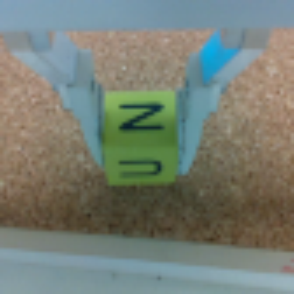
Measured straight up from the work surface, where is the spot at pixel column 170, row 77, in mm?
Measured up from the work surface, the spot at pixel column 170, row 77 is at 0 mm.
